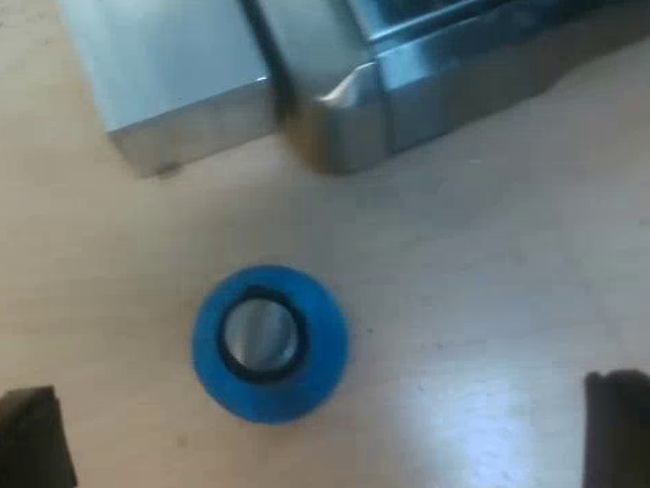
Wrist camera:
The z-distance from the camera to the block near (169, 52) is 0.248 meters.
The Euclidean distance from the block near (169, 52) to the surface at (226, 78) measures 0.019 meters.
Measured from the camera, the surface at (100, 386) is 0.277 meters away.
